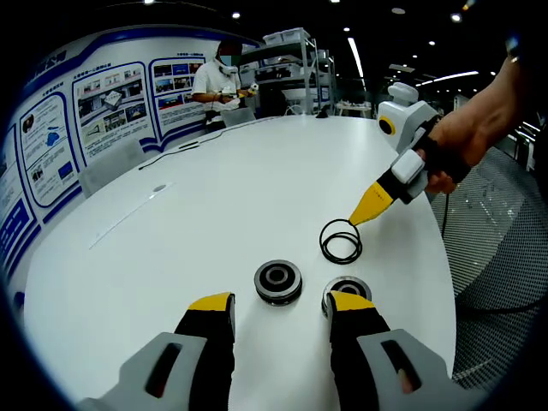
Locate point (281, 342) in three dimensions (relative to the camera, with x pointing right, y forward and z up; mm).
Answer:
(2, 119, -107)

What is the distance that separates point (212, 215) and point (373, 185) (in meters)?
0.235

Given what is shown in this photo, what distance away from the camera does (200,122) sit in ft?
7.392

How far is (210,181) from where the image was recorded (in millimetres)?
396

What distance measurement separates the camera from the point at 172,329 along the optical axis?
125 millimetres

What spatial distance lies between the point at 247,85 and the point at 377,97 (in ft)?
14.616

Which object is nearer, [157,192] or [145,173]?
[157,192]

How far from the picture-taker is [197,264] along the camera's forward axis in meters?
0.197

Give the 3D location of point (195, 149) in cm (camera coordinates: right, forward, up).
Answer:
(-39.1, 75.5, 28.7)

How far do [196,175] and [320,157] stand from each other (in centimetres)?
33.3

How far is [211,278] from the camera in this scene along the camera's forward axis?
0.585 ft

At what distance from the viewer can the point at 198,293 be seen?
0.163 metres

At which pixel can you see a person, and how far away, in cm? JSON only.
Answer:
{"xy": [217, 82], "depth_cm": 123.4}

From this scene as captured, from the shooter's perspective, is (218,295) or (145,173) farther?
(145,173)

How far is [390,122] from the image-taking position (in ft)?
0.576

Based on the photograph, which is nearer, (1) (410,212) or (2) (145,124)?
(1) (410,212)

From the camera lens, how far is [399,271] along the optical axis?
15.6 cm

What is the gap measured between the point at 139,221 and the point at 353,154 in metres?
0.553
